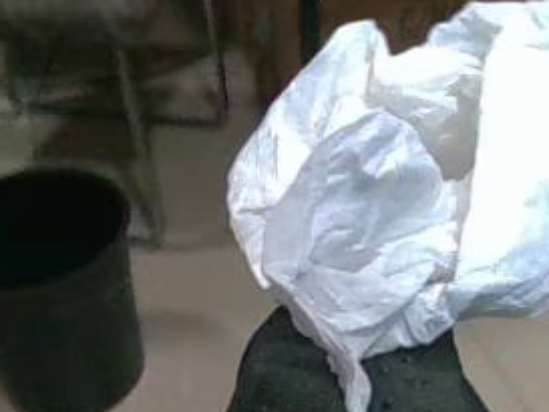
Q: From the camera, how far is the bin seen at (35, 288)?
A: Somewhere near 87.0 cm.
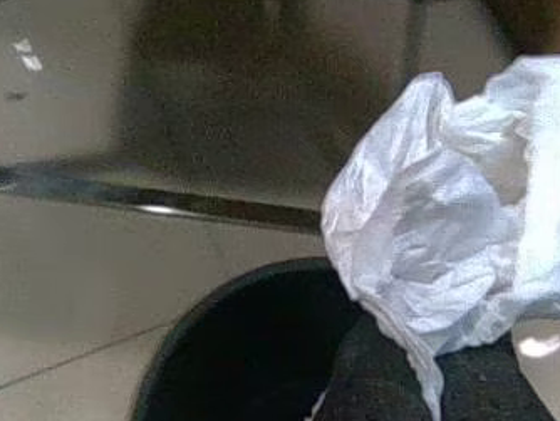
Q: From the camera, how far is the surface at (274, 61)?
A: Somewhere near 86.0 cm.
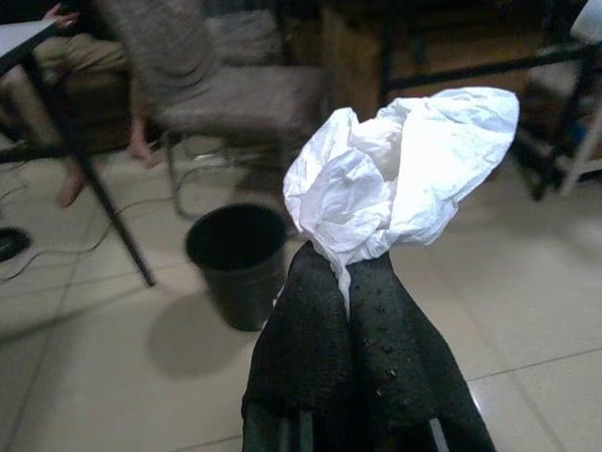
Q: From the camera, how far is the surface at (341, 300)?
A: Somewhere near 6.6 cm.
